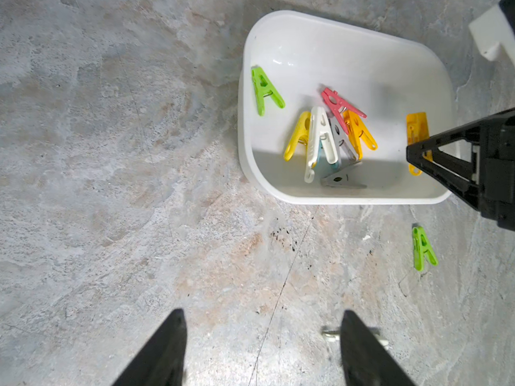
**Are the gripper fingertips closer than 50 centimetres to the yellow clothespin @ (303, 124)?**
yes

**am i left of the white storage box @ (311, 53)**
yes

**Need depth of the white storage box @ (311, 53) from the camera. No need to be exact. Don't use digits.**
thirty-two centimetres

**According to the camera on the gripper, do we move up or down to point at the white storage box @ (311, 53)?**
up

